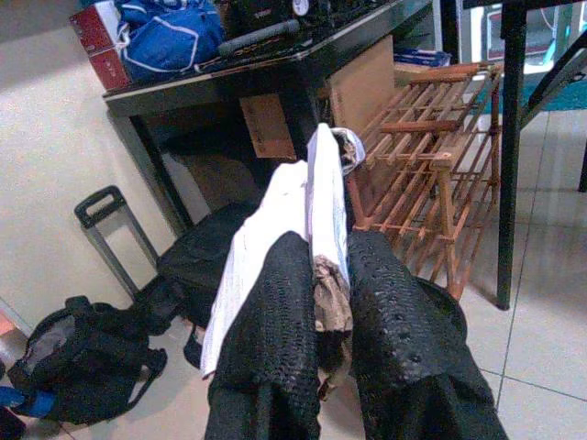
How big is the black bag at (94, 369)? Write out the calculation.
Real size ≈ 34.8 cm
Edges: (44, 319), (132, 407)
Apparent size = √((132 − 44)² + (407 − 319)²) = 124 px
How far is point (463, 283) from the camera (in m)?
0.92
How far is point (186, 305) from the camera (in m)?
1.09
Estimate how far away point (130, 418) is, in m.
0.96
